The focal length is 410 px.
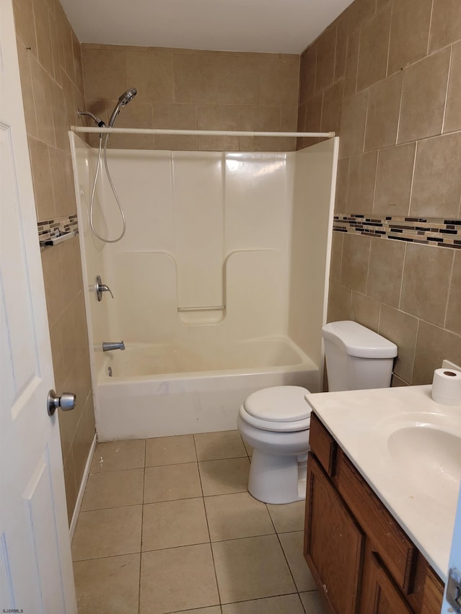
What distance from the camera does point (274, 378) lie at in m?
2.57

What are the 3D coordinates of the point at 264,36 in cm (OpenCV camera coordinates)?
(21, -167, 249)

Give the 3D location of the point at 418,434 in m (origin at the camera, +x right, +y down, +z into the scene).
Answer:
(0.55, 0.37, 1.18)

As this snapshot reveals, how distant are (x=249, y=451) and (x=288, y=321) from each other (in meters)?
1.13

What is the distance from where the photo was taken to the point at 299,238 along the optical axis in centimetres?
287

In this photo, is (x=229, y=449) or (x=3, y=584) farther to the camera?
(x=229, y=449)

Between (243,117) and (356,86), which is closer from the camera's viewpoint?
(356,86)

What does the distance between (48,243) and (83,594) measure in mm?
1345

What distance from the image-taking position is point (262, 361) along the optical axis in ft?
10.1

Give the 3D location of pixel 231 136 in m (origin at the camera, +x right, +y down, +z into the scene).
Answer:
(0.01, -1.22, 2.89)

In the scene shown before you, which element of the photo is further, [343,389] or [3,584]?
[343,389]

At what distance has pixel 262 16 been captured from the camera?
7.30 feet

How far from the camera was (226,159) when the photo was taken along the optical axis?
9.42 ft

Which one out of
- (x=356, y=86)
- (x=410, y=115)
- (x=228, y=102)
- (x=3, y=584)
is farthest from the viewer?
(x=228, y=102)

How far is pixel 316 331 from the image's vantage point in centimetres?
263

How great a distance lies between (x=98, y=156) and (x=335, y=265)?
67.0 inches

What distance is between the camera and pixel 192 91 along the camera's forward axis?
276 cm

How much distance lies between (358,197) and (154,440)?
183 centimetres

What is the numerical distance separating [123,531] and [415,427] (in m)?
1.37

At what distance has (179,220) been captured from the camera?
2.95 m

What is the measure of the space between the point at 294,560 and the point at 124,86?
2.88 meters

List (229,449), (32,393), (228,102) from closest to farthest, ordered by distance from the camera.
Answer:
(32,393), (229,449), (228,102)

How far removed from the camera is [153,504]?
6.49 ft
